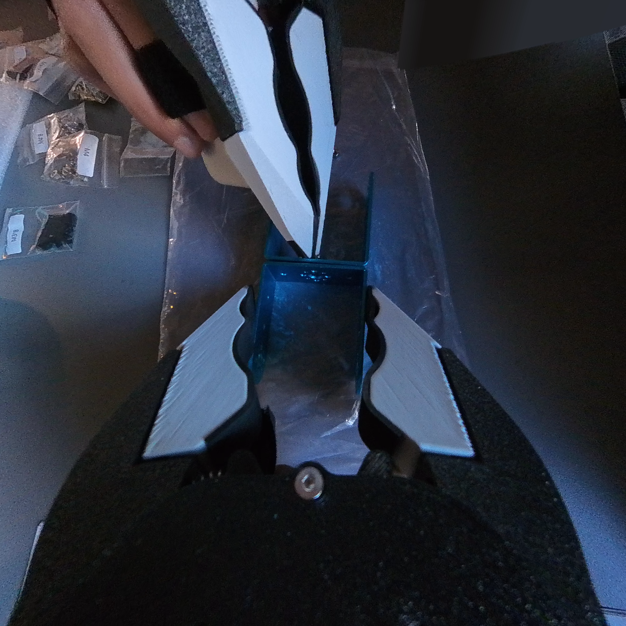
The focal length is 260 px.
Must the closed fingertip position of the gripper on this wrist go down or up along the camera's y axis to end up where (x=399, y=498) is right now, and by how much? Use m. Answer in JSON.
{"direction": "down", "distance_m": 0.049}

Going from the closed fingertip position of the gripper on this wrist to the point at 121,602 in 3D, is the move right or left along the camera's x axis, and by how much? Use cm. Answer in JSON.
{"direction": "left", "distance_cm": 2.8}

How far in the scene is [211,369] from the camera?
0.268 ft

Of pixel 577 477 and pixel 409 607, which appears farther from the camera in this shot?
pixel 577 477

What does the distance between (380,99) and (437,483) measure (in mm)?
237

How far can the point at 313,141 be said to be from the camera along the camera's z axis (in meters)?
0.12

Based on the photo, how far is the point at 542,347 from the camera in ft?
0.47

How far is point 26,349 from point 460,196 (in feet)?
0.96

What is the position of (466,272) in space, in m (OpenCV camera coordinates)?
(0.091, -0.024, 0.156)

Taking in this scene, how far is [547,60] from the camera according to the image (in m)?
0.19

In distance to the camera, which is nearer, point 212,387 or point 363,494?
point 363,494

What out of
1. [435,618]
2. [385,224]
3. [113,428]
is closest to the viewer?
[435,618]

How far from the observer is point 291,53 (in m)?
0.11

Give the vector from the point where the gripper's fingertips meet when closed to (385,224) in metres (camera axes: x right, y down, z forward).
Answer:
(0.046, -0.043, 0.016)

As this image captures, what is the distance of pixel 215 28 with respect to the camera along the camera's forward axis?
8.4 cm

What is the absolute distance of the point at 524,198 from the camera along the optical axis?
16.5cm

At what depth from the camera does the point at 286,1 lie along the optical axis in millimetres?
109

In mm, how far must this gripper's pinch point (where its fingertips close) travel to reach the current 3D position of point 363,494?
114

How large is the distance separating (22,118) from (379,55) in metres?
0.29

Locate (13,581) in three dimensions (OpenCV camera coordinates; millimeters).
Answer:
(-155, 139, 136)

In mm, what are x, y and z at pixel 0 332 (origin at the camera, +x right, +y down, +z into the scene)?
(-203, 13, 171)

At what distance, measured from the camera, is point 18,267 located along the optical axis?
0.597 feet

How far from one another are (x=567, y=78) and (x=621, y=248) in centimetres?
13.0

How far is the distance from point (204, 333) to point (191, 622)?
2.91 inches

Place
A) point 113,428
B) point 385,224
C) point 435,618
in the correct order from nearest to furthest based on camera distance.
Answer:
point 435,618 < point 113,428 < point 385,224

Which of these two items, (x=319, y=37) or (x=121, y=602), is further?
(x=319, y=37)

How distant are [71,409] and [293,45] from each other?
0.719 feet
